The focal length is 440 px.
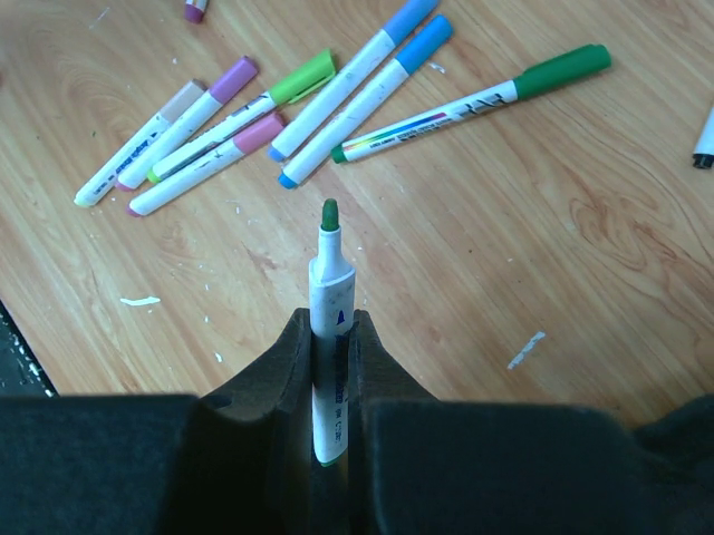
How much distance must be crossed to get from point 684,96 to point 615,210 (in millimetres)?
58

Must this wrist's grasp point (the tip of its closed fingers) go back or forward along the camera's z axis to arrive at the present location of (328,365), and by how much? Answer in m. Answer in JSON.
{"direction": "back", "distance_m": 0.029}

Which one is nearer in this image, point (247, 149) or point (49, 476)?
point (49, 476)

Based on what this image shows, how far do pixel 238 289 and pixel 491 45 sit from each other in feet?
0.656

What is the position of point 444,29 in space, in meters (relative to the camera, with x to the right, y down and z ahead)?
(0.046, -0.120, 0.220)

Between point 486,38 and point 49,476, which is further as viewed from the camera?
point 486,38

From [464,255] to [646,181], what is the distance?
0.301 feet

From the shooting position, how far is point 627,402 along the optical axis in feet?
0.698

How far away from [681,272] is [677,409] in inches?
2.58

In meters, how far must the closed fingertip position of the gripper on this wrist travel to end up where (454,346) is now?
0.110

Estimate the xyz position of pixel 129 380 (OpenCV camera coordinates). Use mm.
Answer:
(-159, 83, 306)

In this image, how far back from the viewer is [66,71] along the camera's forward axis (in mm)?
306

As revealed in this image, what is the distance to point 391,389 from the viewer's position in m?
0.081

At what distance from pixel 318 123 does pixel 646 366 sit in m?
0.211

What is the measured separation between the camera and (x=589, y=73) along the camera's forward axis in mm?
202

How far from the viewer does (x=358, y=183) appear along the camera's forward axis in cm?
24.7

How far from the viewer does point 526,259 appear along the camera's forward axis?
0.731 feet

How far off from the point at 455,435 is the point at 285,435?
0.028 m

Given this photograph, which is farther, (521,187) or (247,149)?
(247,149)

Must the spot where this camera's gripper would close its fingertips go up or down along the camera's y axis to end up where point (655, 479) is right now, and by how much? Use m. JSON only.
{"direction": "down", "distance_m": 0.067}

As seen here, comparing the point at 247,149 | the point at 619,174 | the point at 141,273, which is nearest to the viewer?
the point at 619,174

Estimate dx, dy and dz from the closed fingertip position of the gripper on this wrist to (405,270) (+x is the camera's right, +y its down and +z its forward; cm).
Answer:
(3.5, -1.6, 9.3)

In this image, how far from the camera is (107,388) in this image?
31.4 centimetres

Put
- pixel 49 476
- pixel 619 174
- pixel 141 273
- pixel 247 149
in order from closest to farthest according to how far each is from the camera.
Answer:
pixel 49 476, pixel 619 174, pixel 247 149, pixel 141 273

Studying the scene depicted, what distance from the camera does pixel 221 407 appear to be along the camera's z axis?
6.8 cm

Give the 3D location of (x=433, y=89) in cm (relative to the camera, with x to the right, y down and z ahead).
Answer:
(4.3, -9.4, 23.1)

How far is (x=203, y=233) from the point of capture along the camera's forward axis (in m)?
0.280
